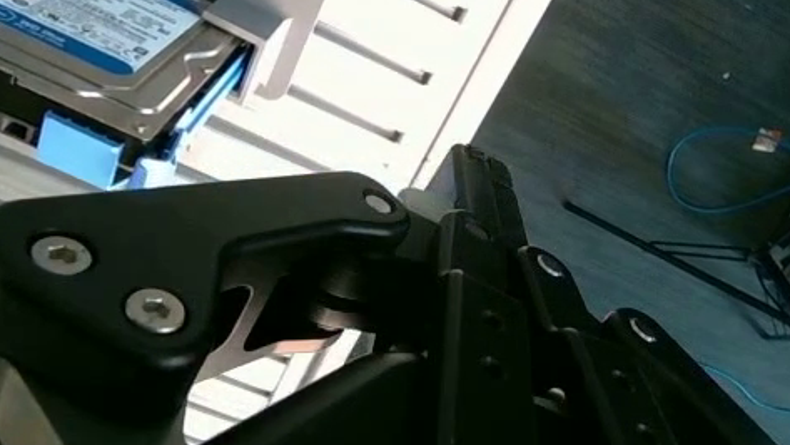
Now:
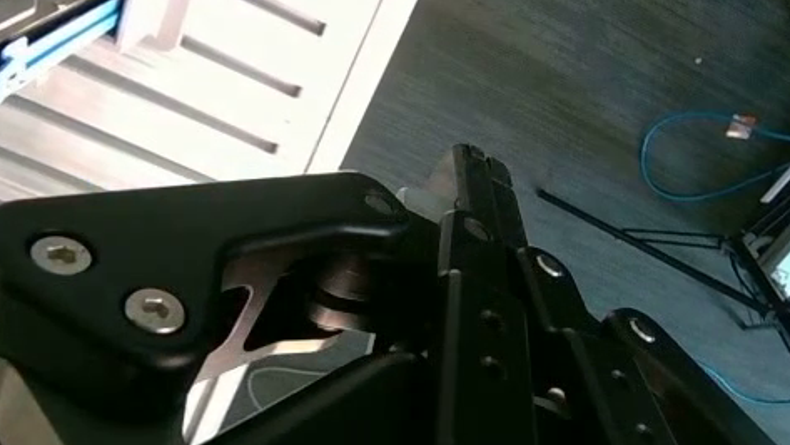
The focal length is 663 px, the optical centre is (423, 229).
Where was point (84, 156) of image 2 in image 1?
hidden
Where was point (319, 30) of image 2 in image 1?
[424, 80]
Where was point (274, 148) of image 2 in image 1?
hidden
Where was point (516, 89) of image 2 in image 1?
[546, 103]
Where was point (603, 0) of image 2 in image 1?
[634, 17]
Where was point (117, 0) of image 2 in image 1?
[243, 57]
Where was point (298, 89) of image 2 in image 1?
[398, 134]
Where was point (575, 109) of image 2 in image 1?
[603, 123]
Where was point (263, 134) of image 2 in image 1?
hidden
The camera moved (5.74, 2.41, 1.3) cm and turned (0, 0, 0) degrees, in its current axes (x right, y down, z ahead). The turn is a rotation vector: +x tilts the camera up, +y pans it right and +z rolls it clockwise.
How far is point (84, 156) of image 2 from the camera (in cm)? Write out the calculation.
Same point in image 1: hidden, so can't triangulate
Depth ≈ 40.8 cm
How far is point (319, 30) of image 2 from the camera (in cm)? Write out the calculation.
Same point in image 1: (424, 80)
Lens distortion: small
Corrected for the turn = (424, 80) rotated by (0, 0, 0) degrees = (424, 80)
Disparity in x = 424 − 319 = 105 px
Pixels from centre = 424 − 423 = 1 px
Depth = (focal length × move right − pixels from centre × move ahead) ÷ disparity = (663 × 5.74 − 1 × 1.3) ÷ 105 = (3805.62 − 1.3) ÷ 105 = 3804.32 ÷ 105 = 36.2 cm
